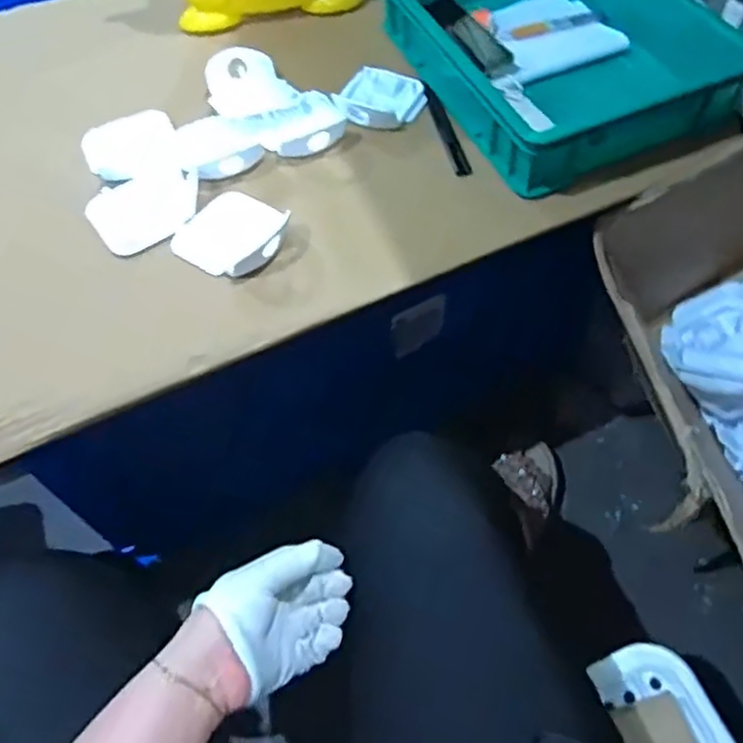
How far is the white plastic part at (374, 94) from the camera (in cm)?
74.9
